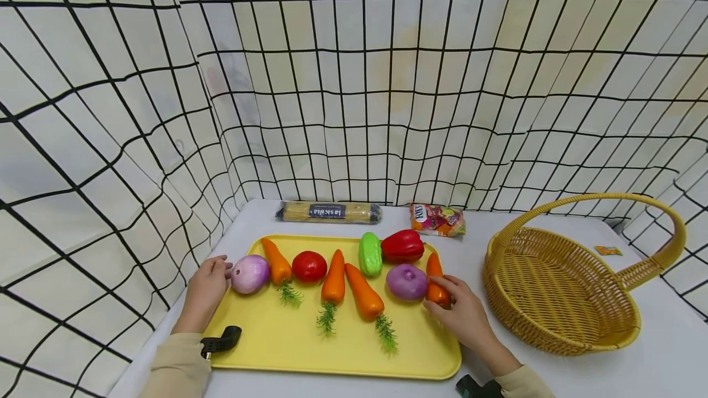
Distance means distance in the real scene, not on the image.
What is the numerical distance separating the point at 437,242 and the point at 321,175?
0.359m

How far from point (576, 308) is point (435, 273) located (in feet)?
0.885

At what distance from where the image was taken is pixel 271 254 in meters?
0.566

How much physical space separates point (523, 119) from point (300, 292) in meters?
0.602

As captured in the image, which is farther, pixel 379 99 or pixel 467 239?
pixel 467 239

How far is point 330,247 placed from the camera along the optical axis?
61.6 cm

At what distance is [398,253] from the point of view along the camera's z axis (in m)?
0.578

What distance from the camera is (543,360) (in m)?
0.447

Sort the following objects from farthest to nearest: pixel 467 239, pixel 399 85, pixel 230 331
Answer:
pixel 467 239 → pixel 399 85 → pixel 230 331

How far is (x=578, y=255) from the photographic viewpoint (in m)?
0.562

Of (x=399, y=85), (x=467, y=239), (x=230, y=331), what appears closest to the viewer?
(x=230, y=331)

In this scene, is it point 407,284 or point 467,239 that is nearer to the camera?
point 407,284

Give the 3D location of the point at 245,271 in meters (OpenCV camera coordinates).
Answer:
(-0.223, 0.148, 0.495)

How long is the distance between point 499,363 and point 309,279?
0.344 metres

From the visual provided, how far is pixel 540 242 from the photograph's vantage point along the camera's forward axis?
1.974 feet

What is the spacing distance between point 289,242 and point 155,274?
0.810 ft

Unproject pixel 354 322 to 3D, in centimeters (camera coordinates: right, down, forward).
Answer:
(-2.1, 24.7, 48.3)

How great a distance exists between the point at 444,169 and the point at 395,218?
19.0 centimetres

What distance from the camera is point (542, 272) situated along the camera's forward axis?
58.7 cm

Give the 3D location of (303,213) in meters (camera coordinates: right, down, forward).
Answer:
(-0.161, 0.043, 0.689)

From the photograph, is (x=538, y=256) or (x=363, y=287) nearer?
(x=363, y=287)

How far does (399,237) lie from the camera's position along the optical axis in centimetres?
59.4

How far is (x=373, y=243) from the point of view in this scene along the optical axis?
1.915 feet
